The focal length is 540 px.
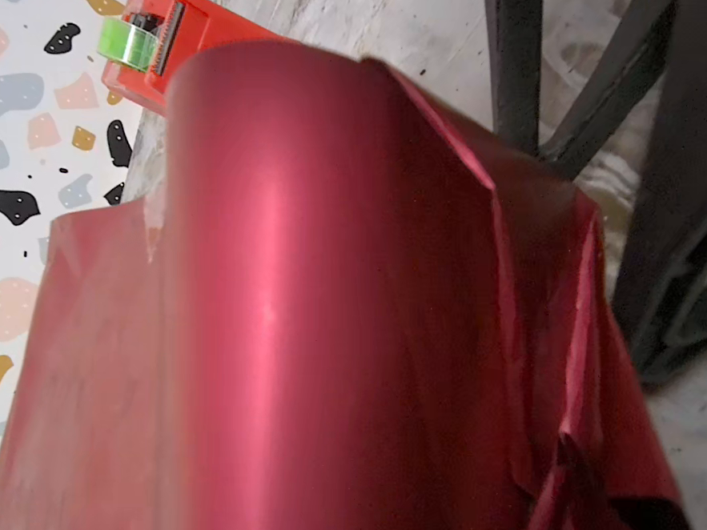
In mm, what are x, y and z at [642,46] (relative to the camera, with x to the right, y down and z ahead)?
(65, -45, 118)

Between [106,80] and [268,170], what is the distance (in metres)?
0.333

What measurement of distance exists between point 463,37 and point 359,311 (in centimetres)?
15.9

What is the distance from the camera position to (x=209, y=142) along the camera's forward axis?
0.078 m

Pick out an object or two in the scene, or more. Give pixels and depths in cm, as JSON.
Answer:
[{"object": "green roll", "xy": [122, 42], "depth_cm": 32.6}]

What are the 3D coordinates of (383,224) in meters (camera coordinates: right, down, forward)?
(0.004, -0.005, 0.073)

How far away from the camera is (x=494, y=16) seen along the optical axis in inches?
4.32

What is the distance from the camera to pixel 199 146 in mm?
79

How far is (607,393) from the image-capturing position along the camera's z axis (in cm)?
8.2

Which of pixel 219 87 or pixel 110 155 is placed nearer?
pixel 219 87

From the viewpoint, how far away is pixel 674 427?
0.338 feet

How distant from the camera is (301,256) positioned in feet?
0.232

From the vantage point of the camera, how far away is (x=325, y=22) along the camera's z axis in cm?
30.1

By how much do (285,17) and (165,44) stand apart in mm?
105

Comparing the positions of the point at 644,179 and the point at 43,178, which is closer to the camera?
the point at 644,179

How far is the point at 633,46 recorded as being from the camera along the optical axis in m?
0.119

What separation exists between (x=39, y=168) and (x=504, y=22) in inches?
22.86

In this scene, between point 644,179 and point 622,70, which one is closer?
point 644,179
